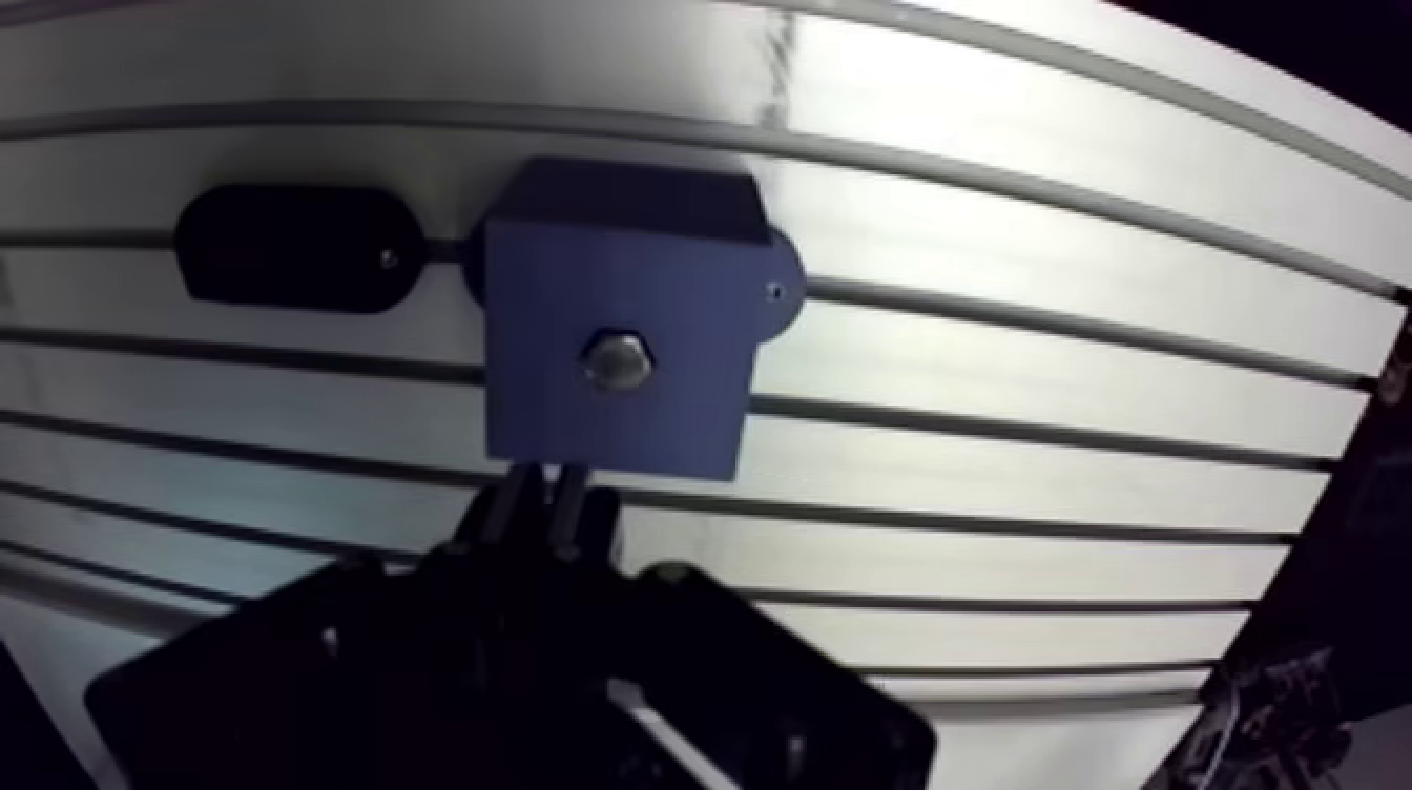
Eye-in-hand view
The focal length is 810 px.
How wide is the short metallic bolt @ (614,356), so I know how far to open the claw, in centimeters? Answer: 1.9 cm
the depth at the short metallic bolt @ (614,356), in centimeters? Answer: 21.6 cm
